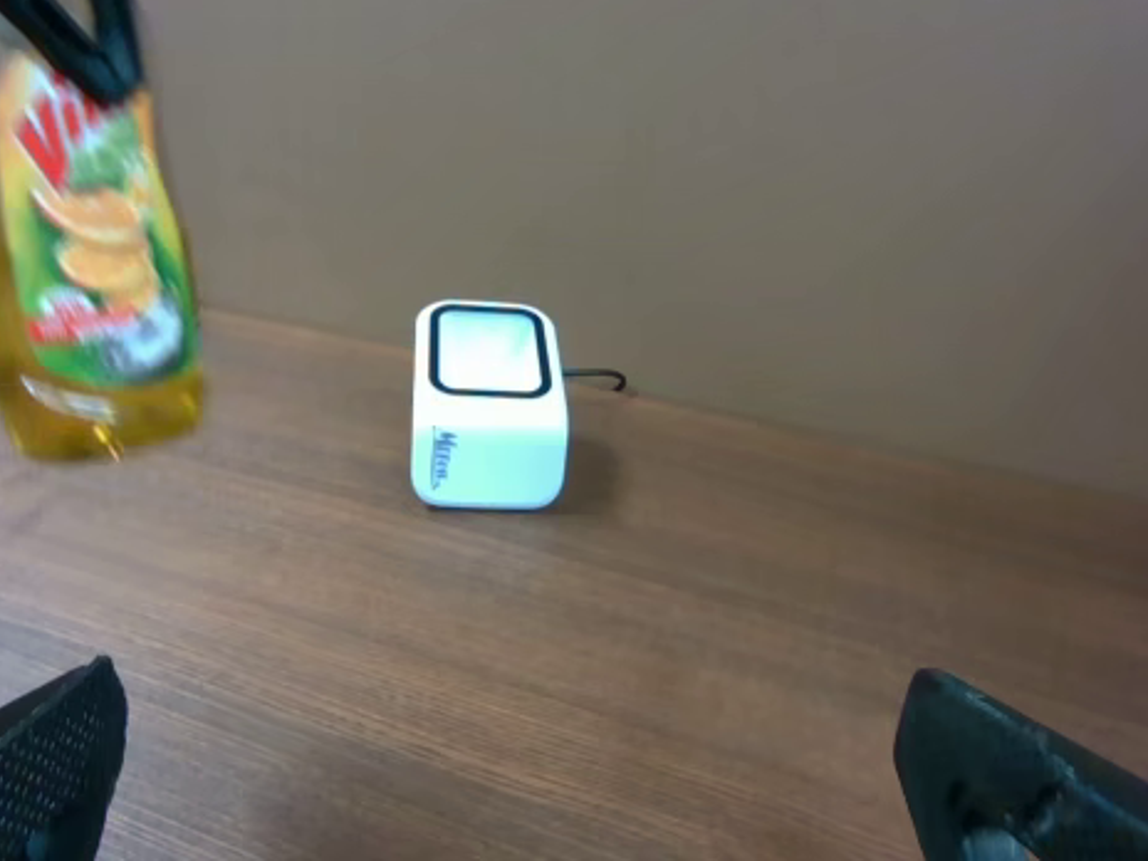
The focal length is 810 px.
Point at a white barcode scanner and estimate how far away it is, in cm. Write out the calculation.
Position in the image: (488, 444)
Opposite edges: (413, 402), (564, 408)
Size in the image = sqrt((564 - 413)^2 + (408 - 402)^2) = 151 px
Physical size ≈ 8.6 cm
Distance from the camera = focal length * physical size / size in the image = 810 * 8.6 / 151 = 46.1 cm
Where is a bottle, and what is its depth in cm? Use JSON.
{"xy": [65, 238], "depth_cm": 20.5}
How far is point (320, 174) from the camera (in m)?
0.648
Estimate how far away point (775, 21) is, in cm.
50.9
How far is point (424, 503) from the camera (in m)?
0.471
